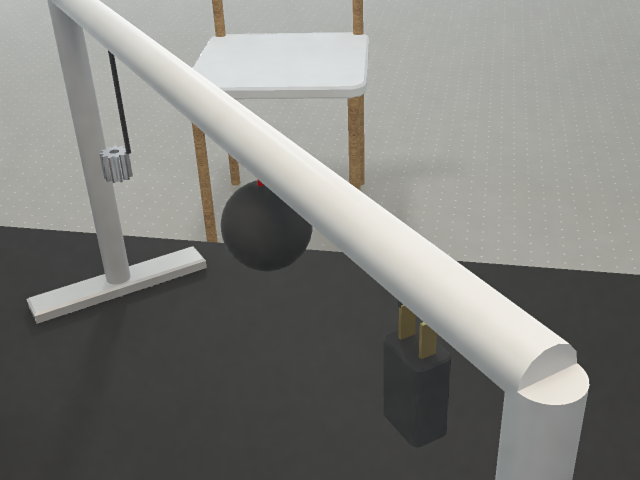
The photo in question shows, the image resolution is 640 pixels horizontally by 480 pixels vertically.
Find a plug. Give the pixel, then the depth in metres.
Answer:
(416, 381), 0.281 metres

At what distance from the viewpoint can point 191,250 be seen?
2.552ft

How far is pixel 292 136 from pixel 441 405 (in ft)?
8.234

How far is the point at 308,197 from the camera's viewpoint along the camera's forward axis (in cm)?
30.4

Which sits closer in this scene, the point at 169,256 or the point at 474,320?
the point at 474,320

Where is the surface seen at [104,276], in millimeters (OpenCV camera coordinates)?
(-198, 34, 745)

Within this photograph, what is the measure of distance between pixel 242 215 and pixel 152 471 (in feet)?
0.896

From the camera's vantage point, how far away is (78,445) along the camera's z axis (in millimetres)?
581

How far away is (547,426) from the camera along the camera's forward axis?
0.218m

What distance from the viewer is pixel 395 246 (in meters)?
0.266

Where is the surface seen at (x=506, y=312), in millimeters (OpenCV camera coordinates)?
(53, 21, 231)

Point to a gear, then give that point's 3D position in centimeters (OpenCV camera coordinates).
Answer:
(116, 164), at (-14.2, -5.3, 56.5)

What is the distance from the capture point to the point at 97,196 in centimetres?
68.6

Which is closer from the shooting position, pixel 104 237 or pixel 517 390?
pixel 517 390

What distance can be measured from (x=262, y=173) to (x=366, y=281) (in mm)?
421

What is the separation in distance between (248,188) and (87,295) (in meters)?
0.400

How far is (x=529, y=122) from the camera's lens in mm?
2790

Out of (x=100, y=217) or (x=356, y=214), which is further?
(x=100, y=217)

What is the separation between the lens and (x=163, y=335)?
0.686 metres
